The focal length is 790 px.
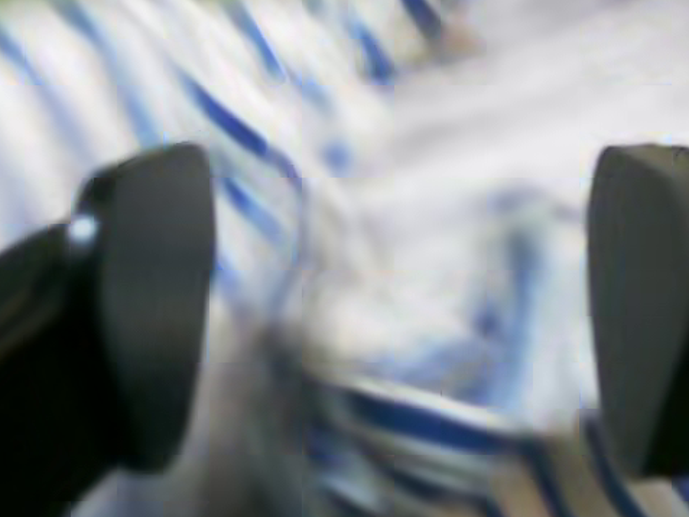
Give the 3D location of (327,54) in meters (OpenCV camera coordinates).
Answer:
(-0.004, -0.058, 0.222)

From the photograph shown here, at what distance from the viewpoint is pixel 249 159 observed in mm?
207

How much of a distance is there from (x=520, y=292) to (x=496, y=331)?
0.48 inches

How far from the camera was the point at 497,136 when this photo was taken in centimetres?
21.7

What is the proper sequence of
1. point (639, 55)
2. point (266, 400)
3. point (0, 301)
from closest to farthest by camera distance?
point (0, 301) → point (266, 400) → point (639, 55)

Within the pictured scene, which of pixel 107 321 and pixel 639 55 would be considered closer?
pixel 107 321

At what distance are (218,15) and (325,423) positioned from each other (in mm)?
119

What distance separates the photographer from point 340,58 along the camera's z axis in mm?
222

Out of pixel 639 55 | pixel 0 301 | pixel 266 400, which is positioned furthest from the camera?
pixel 639 55

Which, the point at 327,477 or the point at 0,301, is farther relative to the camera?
the point at 327,477

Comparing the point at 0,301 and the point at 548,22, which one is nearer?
the point at 0,301

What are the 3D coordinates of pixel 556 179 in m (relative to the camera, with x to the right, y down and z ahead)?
(0.059, -0.022, 0.211)

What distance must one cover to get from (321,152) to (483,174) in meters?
0.044

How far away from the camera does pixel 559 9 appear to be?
0.228m

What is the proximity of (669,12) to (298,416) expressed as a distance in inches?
6.47

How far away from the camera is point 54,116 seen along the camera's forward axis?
0.212 meters

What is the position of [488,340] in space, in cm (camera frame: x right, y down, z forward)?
(3.6, 2.0, 19.4)

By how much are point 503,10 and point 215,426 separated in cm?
14.1

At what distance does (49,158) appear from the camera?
0.207 metres

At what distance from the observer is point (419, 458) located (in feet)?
0.613

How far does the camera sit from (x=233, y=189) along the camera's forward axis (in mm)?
204

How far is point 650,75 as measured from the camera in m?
0.231

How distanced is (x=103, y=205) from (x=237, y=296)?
10.5 cm
